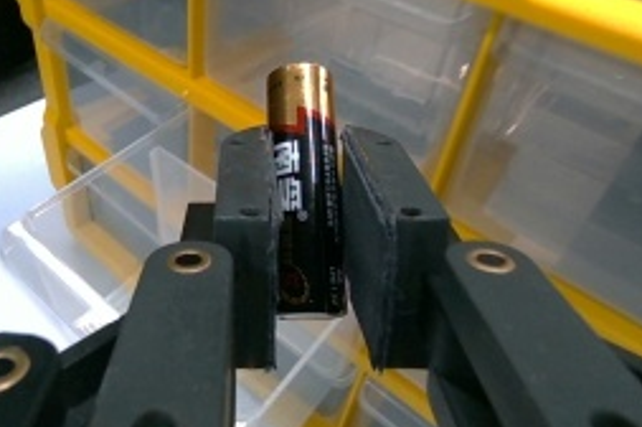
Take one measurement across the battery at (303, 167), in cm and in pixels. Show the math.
Actual size ~ 5.0 cm
Opposite edges: (298, 64), (312, 312)
Apparent size = sqrt((312 - 298)**2 + (312 - 64)**2) = 248 px
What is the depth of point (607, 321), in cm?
17.1
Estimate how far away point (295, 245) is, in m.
0.097
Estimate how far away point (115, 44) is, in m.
0.288
